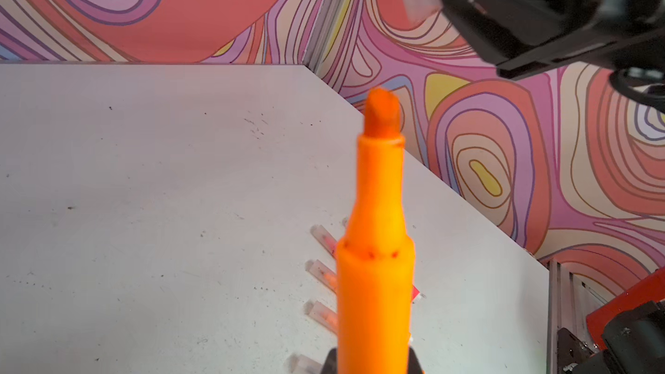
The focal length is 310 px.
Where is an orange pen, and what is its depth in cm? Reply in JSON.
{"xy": [374, 250], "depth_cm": 5.6}
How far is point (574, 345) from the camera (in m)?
0.473
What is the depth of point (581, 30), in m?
0.120
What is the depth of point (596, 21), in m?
0.115
